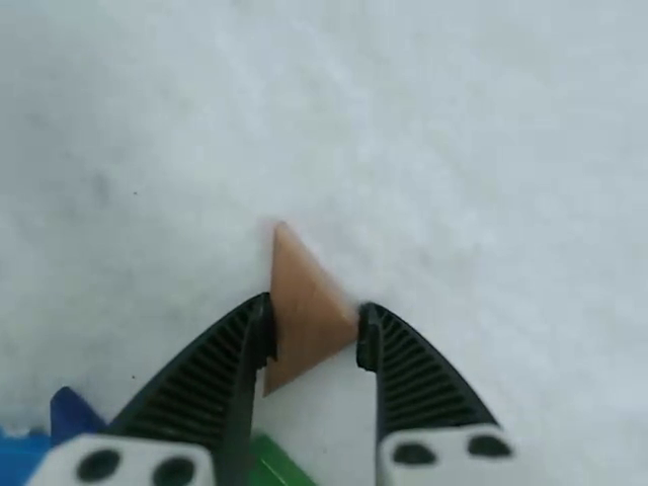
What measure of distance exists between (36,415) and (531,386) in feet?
0.473

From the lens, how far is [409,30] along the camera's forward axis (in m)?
0.096

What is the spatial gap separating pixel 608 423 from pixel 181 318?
0.380 ft

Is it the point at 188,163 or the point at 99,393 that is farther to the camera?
the point at 99,393

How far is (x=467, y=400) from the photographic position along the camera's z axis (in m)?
0.088

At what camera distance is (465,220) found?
0.107 meters

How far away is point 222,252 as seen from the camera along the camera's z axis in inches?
4.57

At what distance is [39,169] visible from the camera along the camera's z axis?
0.375 feet

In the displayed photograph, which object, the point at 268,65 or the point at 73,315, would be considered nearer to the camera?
the point at 268,65

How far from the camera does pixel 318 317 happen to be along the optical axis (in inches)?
4.55

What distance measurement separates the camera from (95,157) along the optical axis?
11.2cm

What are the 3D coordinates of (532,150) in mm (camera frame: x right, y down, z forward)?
(43, -20, 101)

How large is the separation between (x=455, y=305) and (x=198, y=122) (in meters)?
0.076

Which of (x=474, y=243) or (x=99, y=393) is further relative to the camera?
(x=99, y=393)

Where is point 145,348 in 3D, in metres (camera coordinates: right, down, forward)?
(-0.053, 0.029, 0.128)

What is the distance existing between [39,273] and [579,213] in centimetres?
13.7

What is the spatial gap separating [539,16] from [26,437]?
17.7 centimetres

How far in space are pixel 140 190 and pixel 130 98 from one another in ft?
0.071

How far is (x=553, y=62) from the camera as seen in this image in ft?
0.312

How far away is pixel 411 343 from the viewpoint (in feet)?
0.333

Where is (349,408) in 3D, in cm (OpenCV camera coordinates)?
(0.4, 4.6, 12.7)
